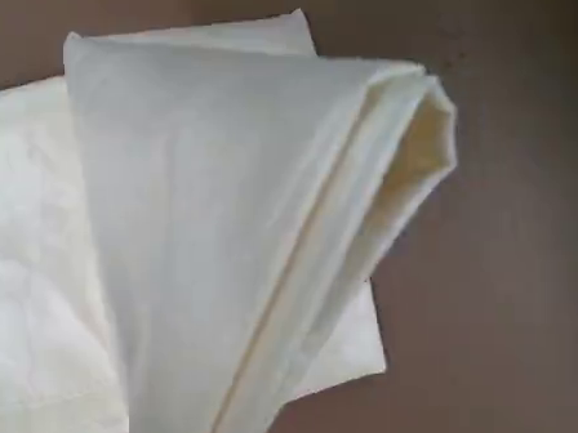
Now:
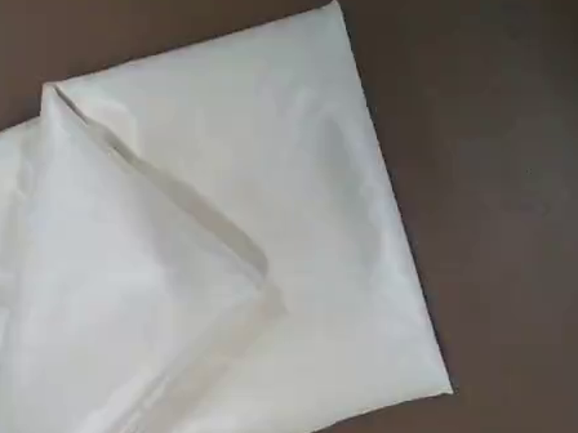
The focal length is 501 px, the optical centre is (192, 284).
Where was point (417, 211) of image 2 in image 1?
hidden
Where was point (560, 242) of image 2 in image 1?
[487, 257]
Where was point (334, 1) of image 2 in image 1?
[299, 10]
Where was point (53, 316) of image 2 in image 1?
[7, 276]
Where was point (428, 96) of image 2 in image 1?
hidden
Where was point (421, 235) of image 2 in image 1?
hidden
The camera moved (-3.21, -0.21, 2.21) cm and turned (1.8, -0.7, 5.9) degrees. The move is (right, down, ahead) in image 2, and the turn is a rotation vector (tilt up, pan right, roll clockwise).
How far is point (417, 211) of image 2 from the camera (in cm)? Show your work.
In image 1: hidden, so can't triangulate
Depth ≈ 31.8 cm
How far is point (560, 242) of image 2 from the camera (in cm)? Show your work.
In image 1: (487, 257)
Lens distortion: small
Without the rotation = (487, 257) rotated by (-1.8, 0.7, -5.9) degrees = (491, 242)
Shift in x = 491 − 560 = -69 px
Pixels from centre = 491 − 192 = 299 px
Depth = (focal length × move right − pixels from centre × move ahead) ÷ shift = (501 × (-3.21) − 299 × 2.21) ÷ (-69) = (-1608.21 − 660.79) ÷ (-69) = -2269 ÷ (-69) = 32.9 cm
